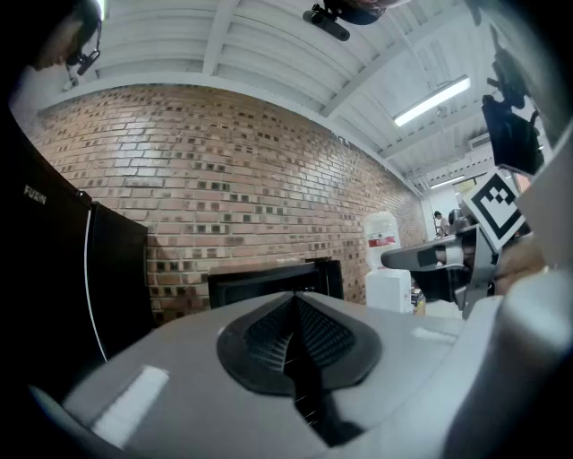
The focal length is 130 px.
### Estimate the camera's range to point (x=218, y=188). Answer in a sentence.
I'd estimate 68.3 cm.

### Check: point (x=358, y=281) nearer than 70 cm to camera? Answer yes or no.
no

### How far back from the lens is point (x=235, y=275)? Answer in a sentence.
It's about 31.2 cm away.

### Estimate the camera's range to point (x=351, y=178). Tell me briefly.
About 134.5 cm from the camera.

